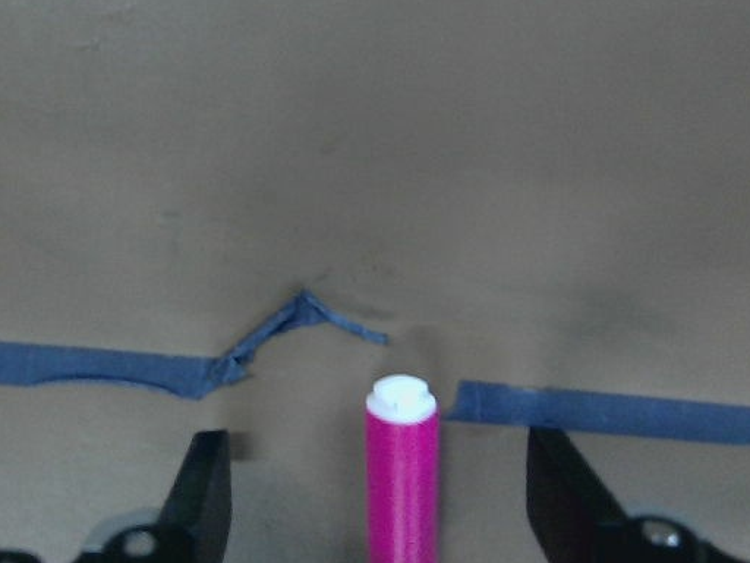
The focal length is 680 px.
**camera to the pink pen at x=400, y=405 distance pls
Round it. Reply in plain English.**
It's roughly 6 in from the lens.

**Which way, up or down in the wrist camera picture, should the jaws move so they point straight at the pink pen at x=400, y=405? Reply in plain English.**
Go up to aim at the pink pen at x=400, y=405.

